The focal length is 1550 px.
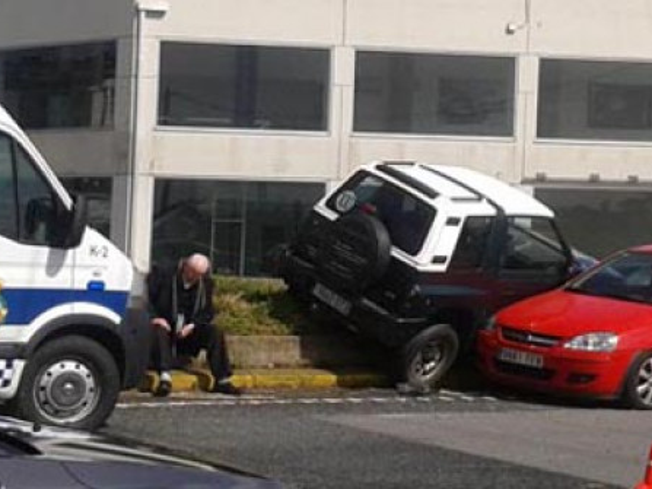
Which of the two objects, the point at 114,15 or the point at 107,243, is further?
the point at 114,15

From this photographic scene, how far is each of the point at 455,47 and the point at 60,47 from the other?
26.1ft

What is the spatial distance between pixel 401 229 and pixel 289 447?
14.8 feet

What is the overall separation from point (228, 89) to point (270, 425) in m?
19.5

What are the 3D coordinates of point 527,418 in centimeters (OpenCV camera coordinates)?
(160, 138, 1239)

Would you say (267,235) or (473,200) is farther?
(267,235)

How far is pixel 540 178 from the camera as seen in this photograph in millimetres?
31738

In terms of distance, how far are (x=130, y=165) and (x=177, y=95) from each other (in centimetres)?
164

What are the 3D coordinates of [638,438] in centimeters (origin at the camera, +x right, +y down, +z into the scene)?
(230, 143, 1150)

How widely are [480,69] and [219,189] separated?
231 inches

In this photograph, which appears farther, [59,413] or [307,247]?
[307,247]

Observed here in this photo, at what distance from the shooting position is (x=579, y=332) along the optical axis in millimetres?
13258

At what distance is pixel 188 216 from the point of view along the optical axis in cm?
3048

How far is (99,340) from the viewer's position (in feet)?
32.9

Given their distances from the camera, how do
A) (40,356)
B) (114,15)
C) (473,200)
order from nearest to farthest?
(40,356)
(473,200)
(114,15)

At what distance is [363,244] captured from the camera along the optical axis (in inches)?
549

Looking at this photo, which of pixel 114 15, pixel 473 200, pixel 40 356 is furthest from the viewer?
pixel 114 15

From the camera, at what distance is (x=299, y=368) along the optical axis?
14476 millimetres

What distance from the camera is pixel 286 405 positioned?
12660 mm

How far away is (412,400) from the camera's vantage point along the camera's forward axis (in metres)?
13.5

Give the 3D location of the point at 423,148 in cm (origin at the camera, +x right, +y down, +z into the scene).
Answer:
(194, -191, 3082)

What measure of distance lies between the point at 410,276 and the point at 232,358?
1.78 metres

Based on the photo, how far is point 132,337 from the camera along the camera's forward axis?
398 inches
